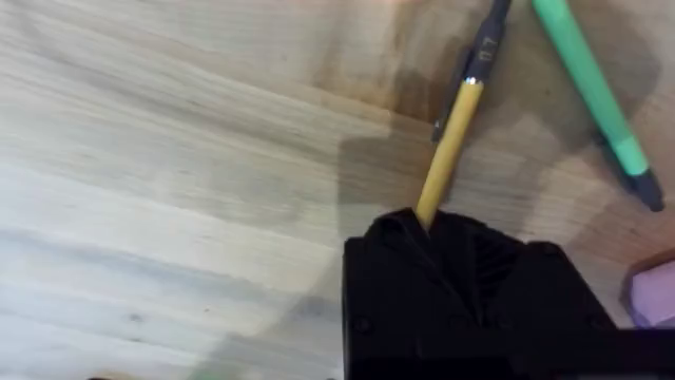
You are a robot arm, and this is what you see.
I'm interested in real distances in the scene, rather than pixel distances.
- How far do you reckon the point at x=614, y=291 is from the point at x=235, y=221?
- roughly 251 millimeters
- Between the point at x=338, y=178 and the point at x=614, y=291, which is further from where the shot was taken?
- the point at x=614, y=291
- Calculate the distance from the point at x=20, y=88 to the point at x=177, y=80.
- roughly 76 millimeters
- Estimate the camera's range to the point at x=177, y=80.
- roughly 180 millimeters
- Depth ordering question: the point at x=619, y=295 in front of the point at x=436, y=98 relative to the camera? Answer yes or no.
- no
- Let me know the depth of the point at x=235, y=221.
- roughly 227 millimeters
